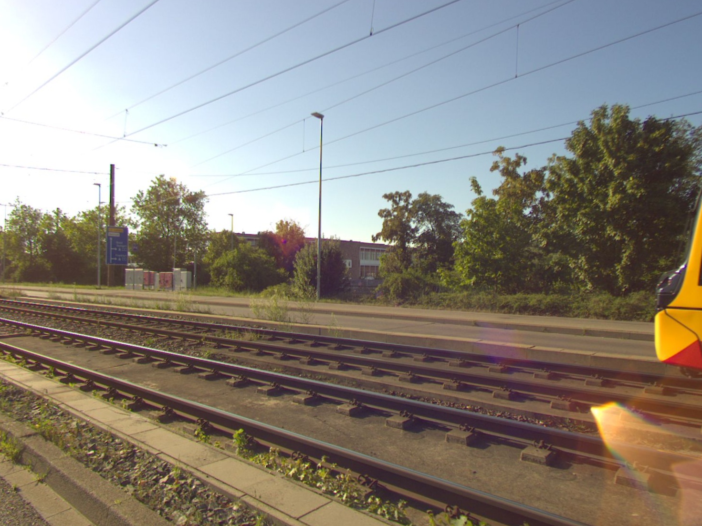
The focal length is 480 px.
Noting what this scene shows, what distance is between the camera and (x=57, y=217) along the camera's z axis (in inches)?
2844

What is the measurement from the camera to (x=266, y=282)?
31725mm

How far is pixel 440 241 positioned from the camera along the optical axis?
43407mm

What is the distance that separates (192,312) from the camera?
16403mm

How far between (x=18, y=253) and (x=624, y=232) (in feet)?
281

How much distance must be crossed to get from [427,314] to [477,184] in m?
5.31

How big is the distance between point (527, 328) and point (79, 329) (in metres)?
12.6

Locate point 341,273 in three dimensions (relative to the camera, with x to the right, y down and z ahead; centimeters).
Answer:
(-46, 53, 2316)

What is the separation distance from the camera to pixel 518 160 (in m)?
28.6

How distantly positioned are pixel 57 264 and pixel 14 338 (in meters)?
71.3

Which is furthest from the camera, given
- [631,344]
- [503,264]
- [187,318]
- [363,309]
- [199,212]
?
[199,212]

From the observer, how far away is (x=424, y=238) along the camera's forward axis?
4235 cm

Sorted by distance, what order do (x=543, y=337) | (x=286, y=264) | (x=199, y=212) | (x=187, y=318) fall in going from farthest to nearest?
(x=199, y=212) → (x=286, y=264) → (x=187, y=318) → (x=543, y=337)

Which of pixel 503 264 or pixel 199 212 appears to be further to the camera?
pixel 199 212

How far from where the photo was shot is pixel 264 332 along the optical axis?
12414 millimetres

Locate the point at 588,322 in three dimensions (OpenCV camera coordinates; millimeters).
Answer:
(6797, 1661, 13968)

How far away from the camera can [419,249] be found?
145 feet

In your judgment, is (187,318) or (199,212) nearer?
(187,318)

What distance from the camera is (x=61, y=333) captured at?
1247 cm

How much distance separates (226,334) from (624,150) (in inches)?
509

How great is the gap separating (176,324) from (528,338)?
9.53m

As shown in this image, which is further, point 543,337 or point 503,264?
point 503,264

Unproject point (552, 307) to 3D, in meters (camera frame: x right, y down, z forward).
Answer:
(6.38, 1.39, 15.40)
